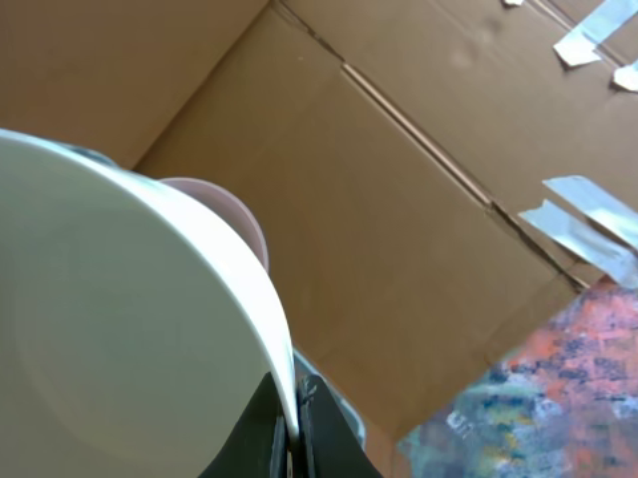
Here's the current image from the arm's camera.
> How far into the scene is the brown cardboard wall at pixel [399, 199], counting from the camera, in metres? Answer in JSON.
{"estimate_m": 0.826}
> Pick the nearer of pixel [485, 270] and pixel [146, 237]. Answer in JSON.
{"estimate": "pixel [146, 237]"}
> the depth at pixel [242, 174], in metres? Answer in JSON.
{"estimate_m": 0.878}
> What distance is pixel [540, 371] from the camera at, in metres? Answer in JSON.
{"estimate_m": 0.796}
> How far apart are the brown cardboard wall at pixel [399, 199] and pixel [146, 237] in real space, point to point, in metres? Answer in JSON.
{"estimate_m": 0.740}
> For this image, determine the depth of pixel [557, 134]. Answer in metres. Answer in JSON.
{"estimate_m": 0.777}
